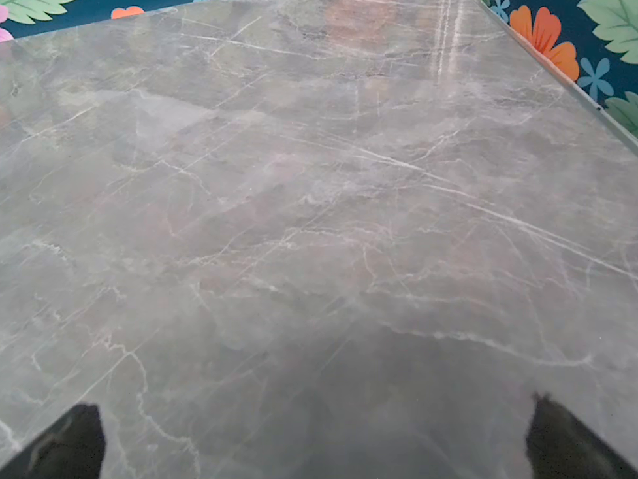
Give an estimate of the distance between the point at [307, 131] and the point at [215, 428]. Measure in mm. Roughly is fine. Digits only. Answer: 170
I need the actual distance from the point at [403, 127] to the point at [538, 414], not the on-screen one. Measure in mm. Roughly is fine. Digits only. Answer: 164
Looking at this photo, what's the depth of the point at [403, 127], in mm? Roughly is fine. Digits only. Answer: 280
